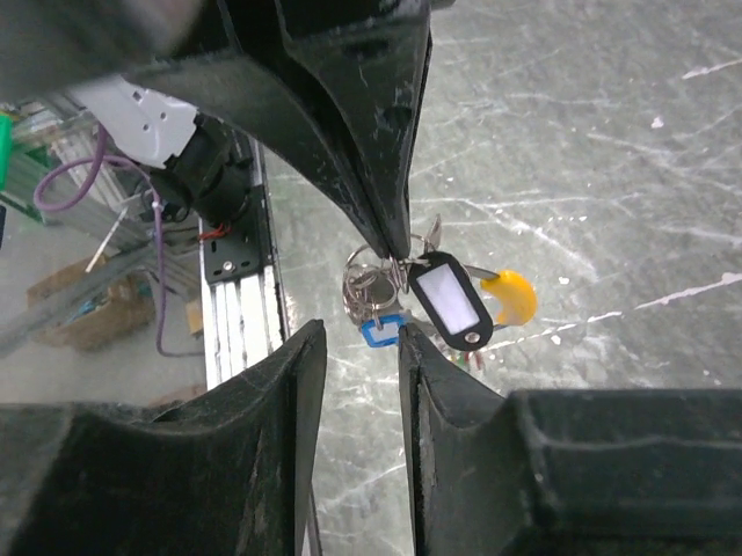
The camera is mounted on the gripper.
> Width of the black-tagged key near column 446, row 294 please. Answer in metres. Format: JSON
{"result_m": 0.022}
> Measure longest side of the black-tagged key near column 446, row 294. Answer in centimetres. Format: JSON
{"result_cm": 4.7}
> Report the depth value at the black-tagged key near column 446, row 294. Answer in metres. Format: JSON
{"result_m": 0.187}
